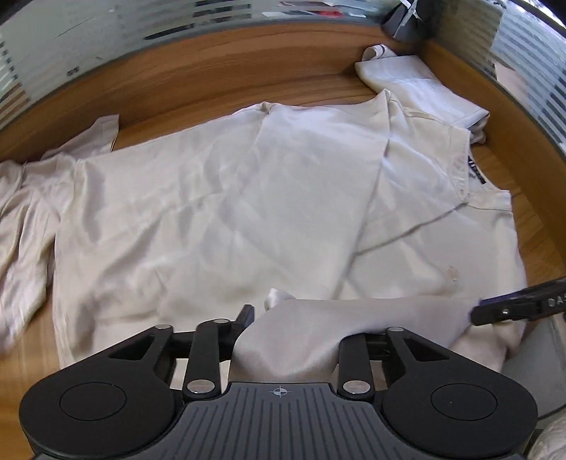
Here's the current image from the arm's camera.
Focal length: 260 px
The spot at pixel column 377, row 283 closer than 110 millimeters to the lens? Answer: nope
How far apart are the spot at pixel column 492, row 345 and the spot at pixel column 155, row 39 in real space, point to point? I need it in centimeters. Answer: About 62 centimeters apart.
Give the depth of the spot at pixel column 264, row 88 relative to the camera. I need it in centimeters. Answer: 42 centimeters, roughly.
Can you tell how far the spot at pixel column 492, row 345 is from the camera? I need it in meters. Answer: Looks like 0.21 meters.
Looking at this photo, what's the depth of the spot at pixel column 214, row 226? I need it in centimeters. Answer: 28 centimeters from the camera.
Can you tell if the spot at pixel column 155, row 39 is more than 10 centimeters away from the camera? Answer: yep
